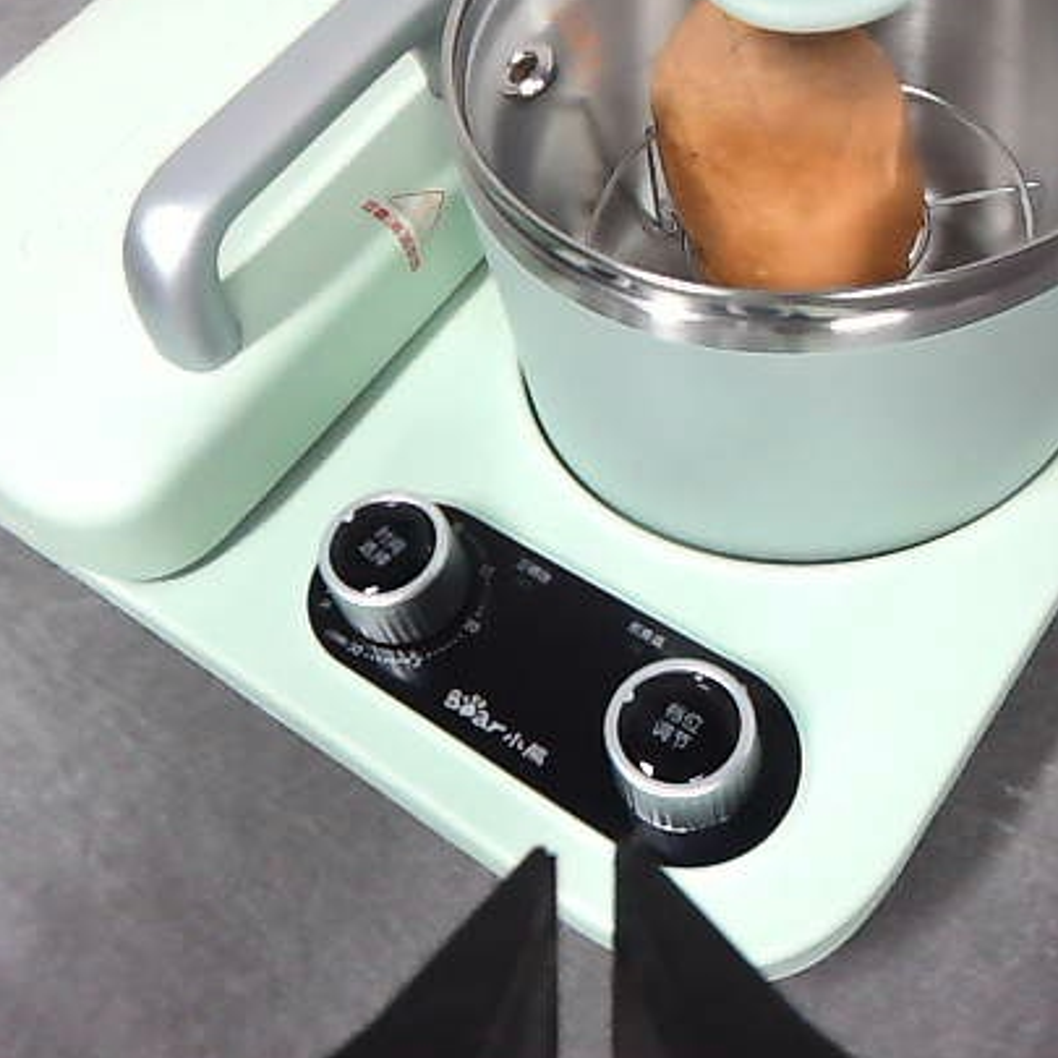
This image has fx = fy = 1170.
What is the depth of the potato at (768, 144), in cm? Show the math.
Actual size ~ 5.4 cm
Endpoints: (659, 144), (913, 144)
Size in pixels = 913 - 659 = 254 px
Depth = focal length * actual size / size in pixels = 1170 * 5.4 / 254 = 24.9 cm
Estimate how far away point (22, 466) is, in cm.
29.9
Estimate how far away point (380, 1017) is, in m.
0.09
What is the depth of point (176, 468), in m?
0.29
